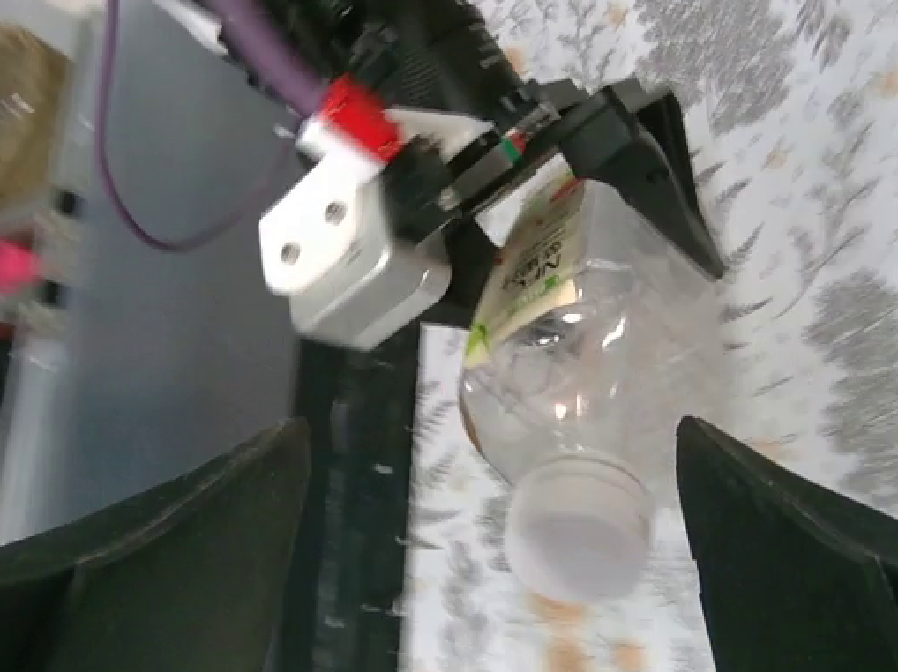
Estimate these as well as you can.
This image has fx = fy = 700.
Question: If this image loads line by line from the top down, which of the labelled bottle @ (593, 348) or the wide white cap @ (577, 524) appears on screen first?
Answer: The labelled bottle

Question: If a scanner read this picture from top to bottom, which of the wide white cap @ (577, 524) or the labelled bottle @ (593, 348) would get scanned first?
Answer: The labelled bottle

